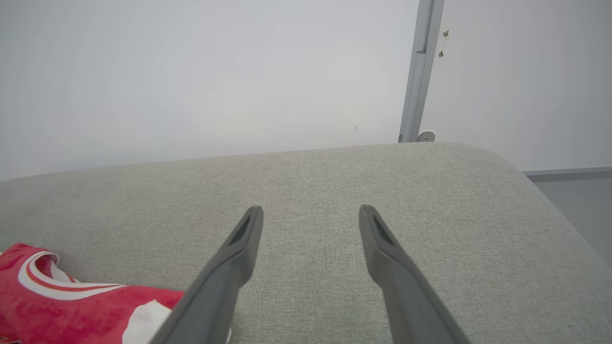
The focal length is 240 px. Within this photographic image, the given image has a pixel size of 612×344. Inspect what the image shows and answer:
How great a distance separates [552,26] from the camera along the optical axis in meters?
0.454

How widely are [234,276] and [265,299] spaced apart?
0.155m

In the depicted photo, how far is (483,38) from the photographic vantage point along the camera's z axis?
47.4 centimetres

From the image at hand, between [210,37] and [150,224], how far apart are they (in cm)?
34.8

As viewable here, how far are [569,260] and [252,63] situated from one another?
21.08 inches

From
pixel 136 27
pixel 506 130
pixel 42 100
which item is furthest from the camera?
pixel 506 130

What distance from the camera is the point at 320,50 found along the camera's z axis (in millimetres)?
453

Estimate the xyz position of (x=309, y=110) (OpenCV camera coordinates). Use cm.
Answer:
(1.0, -13.6, 52.5)

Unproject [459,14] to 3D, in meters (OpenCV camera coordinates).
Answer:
(0.302, -0.307, 0.448)

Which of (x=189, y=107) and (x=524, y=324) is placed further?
(x=189, y=107)

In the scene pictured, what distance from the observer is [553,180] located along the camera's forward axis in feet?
2.294

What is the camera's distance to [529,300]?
0.644 ft

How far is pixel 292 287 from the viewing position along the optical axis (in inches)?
8.59

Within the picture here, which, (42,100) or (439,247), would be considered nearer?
(439,247)

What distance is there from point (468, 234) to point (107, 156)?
761mm

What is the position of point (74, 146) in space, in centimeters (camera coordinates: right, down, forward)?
(-57.3, -6.2, 56.9)

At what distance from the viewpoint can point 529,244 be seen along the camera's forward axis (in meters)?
0.239

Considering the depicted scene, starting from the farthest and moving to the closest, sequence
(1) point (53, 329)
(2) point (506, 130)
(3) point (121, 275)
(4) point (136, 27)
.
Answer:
(2) point (506, 130) → (4) point (136, 27) → (3) point (121, 275) → (1) point (53, 329)

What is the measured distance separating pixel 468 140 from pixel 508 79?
0.536ft

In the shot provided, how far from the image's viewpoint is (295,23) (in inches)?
16.75

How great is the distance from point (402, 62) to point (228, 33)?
33.8 cm

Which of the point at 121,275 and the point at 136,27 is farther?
the point at 136,27

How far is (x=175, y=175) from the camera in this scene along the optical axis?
0.387 metres
